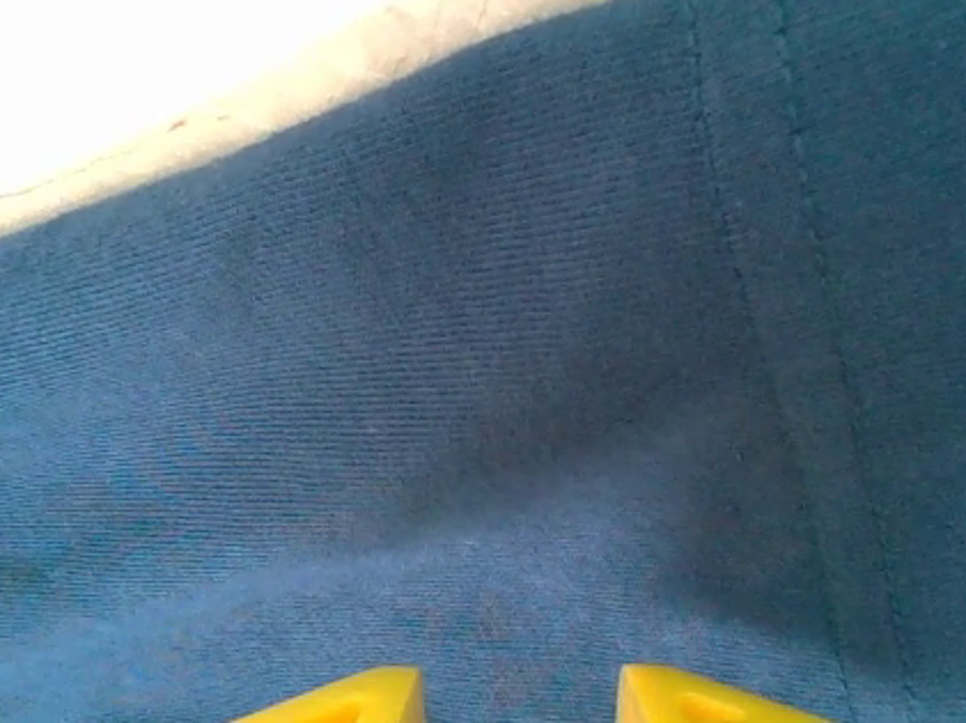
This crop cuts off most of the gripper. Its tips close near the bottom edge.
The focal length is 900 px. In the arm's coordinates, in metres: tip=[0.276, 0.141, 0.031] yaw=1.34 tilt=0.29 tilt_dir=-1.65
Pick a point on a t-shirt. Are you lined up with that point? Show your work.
T-shirt: at (469, 347)
Where the gripper would land: (556, 601)
Gap right in the image ≈ -0.008 m
Gap up in the image ≈ 0.036 m
Image right, in the arm's axes = (cos(yaw), sin(yaw)) = (cos(1.34), sin(1.34)) = (0.229, 0.973)
Image up, in the arm's axes = (-sin(yaw), cos(yaw)) = (-0.973, 0.229)
Move = gap right × image right + gap up × image up = -0.008 × (0.229, 0.973) + 0.036 × (-0.973, 0.229) = (-0.037, 0.000) m
New position = tip + move = (0.276, 0.141) + (-0.037, 0.000) = (0.239, 0.141) m
Length of the move = √((-0.037)² + 0.000²) = 0.037 m
Lined up (within 0.02 m)? 0.037 ≥ 0.02, so no
